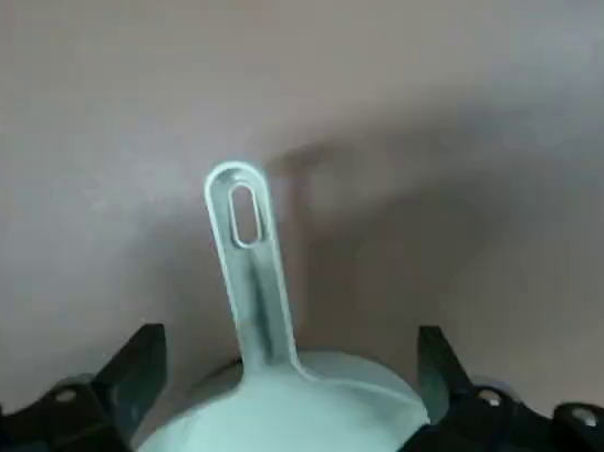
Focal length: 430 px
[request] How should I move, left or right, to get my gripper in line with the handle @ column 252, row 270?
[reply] left
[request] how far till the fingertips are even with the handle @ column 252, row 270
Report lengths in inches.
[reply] 2.8
